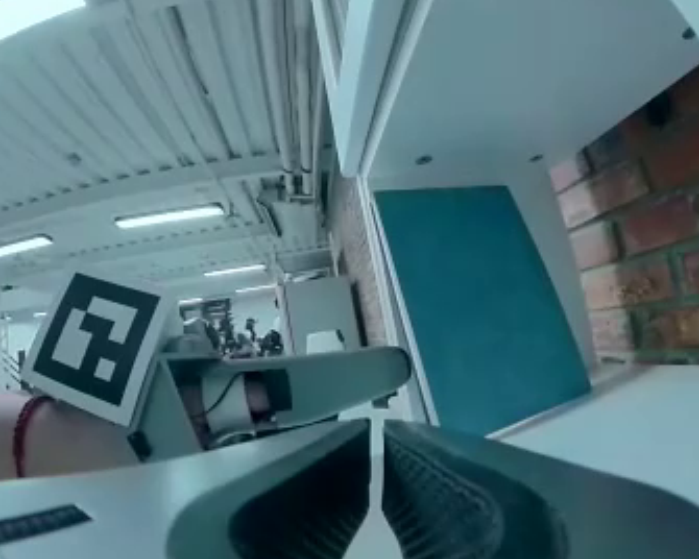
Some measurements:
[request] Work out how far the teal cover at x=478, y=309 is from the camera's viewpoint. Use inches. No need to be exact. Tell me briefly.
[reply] In this image, the depth of the teal cover at x=478, y=309 is roughly 9 inches.
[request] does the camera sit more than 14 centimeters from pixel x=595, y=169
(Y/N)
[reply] Y
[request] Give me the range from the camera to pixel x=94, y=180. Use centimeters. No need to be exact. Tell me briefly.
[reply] The z-distance from the camera to pixel x=94, y=180 is 264 centimeters.
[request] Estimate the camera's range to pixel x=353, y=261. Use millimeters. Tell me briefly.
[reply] Seen from the camera, pixel x=353, y=261 lies at a depth of 2318 millimeters.
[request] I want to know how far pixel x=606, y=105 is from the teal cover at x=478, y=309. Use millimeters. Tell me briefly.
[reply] A string stretched from pixel x=606, y=105 to the teal cover at x=478, y=309 would measure 198 millimeters.
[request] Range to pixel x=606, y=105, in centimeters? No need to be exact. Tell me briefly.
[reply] From the viewpoint of this photo, pixel x=606, y=105 is 18 centimeters away.
